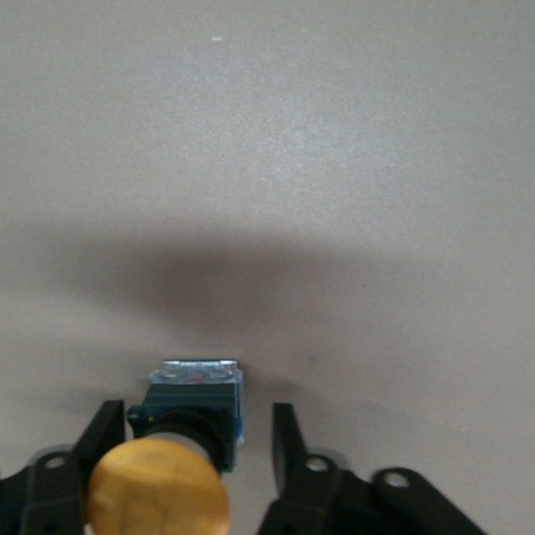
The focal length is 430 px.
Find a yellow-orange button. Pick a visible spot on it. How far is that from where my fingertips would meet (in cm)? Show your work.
Where the fingertips would meet: pixel (200, 426), depth ≈ 16.4 cm
Yellow-orange button: pixel (163, 495), depth ≈ 10.8 cm
Ahead = object depth − fingertip depth = 10.8 − 16.4 = -5.6 cm
Right of the fingertips ≈ -0.6 cm
Down from the fingertips ≈ -0.3 cm
Distance = √(ahead² + right² + down²) = √((-5.6)² + (-0.6)² + (-0.3)²) = 5.6 cm
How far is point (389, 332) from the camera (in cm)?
18.1
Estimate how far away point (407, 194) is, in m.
0.172
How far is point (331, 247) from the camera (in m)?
0.177
